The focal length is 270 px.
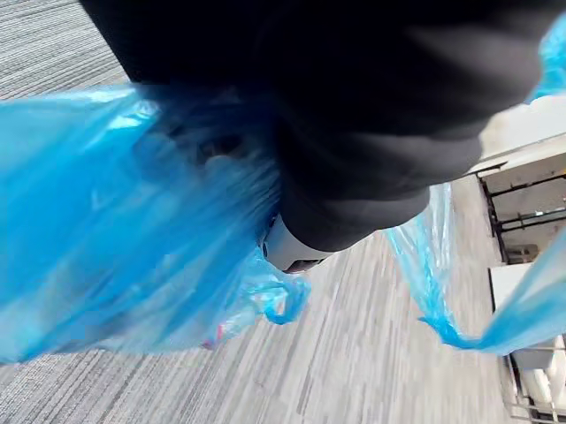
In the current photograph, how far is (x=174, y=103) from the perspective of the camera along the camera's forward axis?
0.106 meters

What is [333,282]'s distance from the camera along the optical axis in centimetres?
103.4

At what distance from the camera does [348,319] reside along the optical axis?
105.5 cm

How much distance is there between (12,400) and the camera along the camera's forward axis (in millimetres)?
388

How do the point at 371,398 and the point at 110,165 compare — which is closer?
the point at 110,165

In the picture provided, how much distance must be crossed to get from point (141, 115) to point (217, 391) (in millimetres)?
691

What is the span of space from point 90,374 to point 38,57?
0.609 meters

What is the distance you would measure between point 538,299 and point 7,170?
302 millimetres

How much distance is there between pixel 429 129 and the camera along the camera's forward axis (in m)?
0.066

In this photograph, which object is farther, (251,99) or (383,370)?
(383,370)

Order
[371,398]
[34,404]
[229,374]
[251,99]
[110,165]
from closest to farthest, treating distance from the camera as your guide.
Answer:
[251,99] → [110,165] → [34,404] → [229,374] → [371,398]

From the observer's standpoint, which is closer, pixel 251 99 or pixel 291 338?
pixel 251 99

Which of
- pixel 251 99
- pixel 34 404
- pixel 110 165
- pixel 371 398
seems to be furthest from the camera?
pixel 371 398

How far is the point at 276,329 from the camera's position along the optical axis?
0.793m

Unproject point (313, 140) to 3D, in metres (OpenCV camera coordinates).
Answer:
(0.007, -0.023, 0.079)

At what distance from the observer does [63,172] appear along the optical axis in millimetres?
133

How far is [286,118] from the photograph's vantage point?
3.23 inches

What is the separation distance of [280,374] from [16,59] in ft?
3.067

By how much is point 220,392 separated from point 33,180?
0.664 meters

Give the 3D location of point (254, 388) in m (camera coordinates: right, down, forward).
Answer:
(-0.093, 0.438, 0.699)

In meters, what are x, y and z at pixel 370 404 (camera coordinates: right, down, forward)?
(0.315, 0.716, 1.043)

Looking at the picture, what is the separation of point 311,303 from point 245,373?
12.57 inches

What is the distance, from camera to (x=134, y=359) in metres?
0.520
